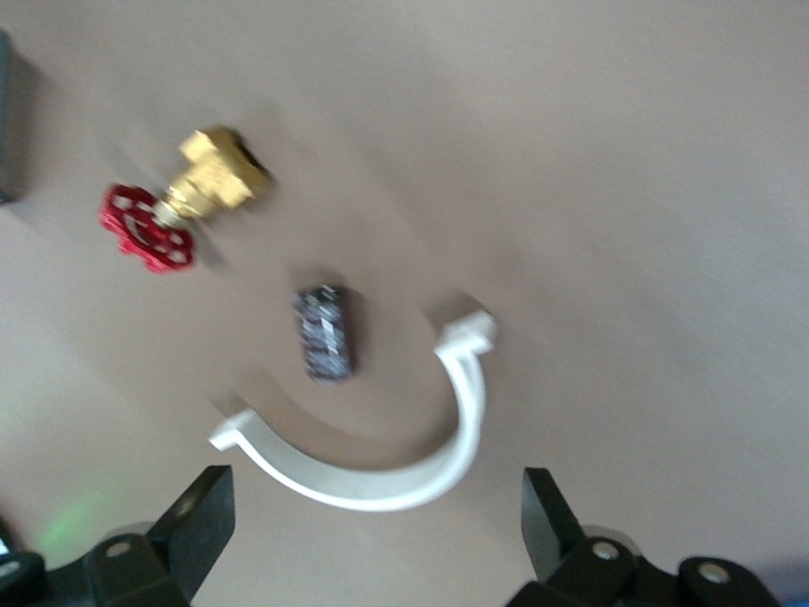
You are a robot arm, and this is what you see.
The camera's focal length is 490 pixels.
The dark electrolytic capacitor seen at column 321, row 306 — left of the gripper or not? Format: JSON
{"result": true}
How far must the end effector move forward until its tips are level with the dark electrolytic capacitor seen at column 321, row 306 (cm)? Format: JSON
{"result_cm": 9.2}
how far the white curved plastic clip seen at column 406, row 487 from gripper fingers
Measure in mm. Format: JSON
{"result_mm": 147}
